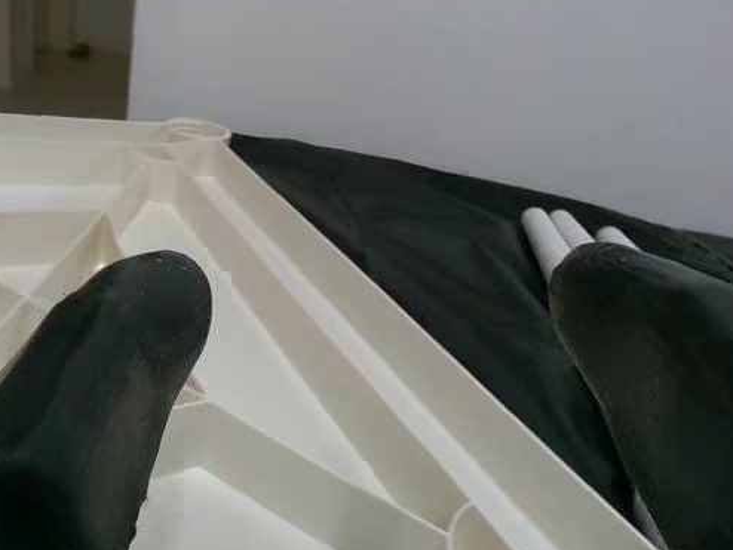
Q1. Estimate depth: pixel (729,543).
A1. Somewhere near 69 millimetres.

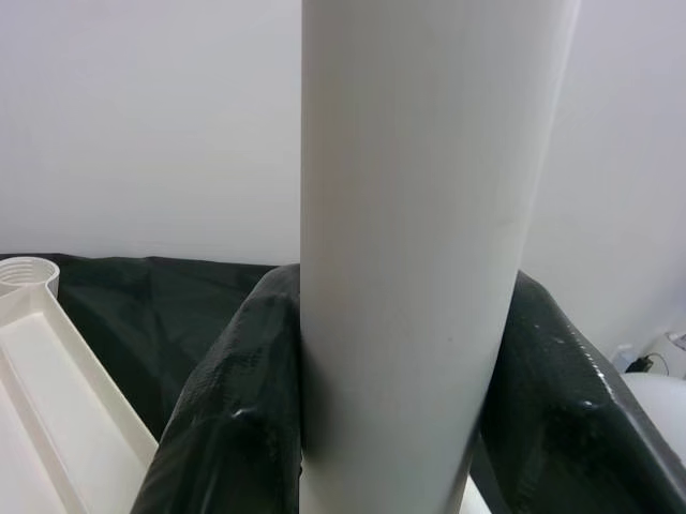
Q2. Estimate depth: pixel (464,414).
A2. Somewhere near 68 millimetres.

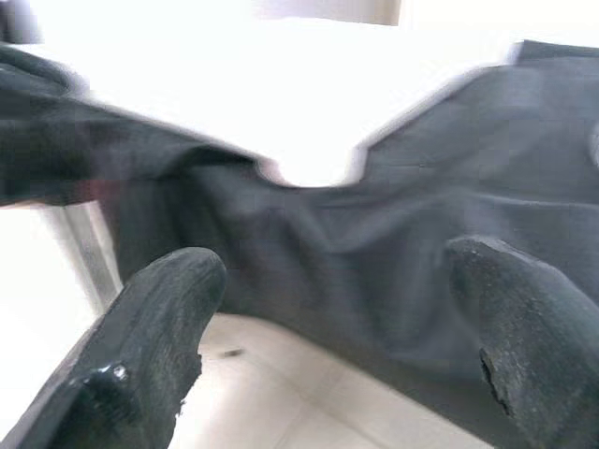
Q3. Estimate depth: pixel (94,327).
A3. Somewhere near 67 millimetres.

